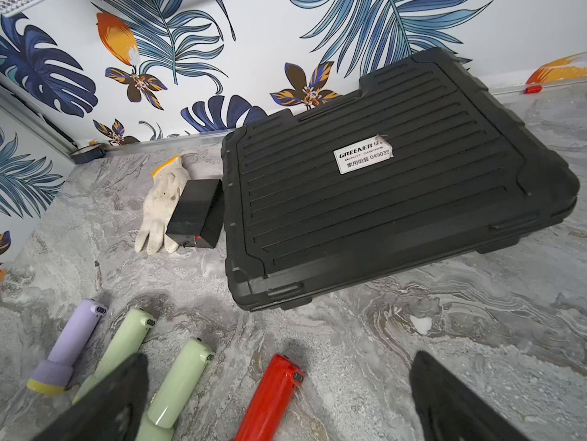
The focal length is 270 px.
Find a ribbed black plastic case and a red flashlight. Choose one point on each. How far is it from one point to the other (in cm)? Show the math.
Ribbed black plastic case: at (472, 185), depth ~ 27.1 cm
Red flashlight: at (283, 376), depth ~ 28.2 cm
Difference in the image plane ~ 26.7 cm
Depth difference = 28.2 - 27.1 = 1.1 cm
Total distance = sqrt(difference in the image plane**2 + depth difference**2) = sqrt(26.7**2 + 1.1**2) = 26.7 cm
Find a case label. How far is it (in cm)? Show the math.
Location: (361, 155)
Edges: (337, 163), (389, 144)
Size in pixels = sqrt((389 - 337)**2 + (163 - 144)**2) = 55 px
Actual size ~ 6.6 cm
Distance = focal length * actual size / size in pixels = 270 * 6.6 / 55 = 32.4 cm
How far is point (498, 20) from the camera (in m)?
0.363
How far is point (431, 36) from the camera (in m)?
0.393
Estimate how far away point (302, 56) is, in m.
0.452
